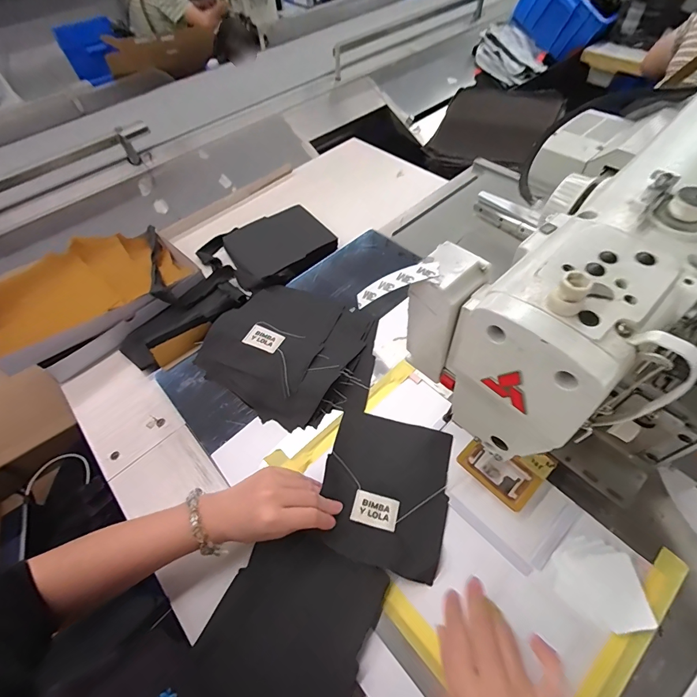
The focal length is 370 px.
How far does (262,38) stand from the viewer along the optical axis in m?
1.569

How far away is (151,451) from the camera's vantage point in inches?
19.48

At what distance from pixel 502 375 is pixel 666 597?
0.300 m

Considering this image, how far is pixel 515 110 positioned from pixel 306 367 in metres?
0.912

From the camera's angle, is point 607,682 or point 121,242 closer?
point 607,682

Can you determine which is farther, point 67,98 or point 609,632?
point 67,98

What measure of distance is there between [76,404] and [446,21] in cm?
194.6

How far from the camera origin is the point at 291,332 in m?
0.533

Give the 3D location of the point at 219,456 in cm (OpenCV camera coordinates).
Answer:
(-16.3, 13.7, 46.6)

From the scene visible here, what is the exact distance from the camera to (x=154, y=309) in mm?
609

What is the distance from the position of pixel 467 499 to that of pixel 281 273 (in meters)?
0.442

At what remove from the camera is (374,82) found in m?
1.325

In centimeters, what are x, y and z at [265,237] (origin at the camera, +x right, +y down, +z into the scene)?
(-16.4, -22.0, 73.0)

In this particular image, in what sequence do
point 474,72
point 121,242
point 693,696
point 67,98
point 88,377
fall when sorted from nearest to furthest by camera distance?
1. point 693,696
2. point 88,377
3. point 121,242
4. point 67,98
5. point 474,72

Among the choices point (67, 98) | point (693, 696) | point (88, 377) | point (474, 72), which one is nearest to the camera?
point (693, 696)

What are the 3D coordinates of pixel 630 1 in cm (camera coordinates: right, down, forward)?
(102.4, -126.1, 133.8)

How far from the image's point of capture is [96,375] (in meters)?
0.580

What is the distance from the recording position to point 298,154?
1.089 metres

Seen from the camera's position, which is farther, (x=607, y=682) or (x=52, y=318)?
(x=52, y=318)

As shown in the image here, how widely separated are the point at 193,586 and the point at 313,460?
0.186 m

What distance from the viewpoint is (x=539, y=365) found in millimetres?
235

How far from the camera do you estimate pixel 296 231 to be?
738mm

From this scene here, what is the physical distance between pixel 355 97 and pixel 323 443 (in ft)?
4.229
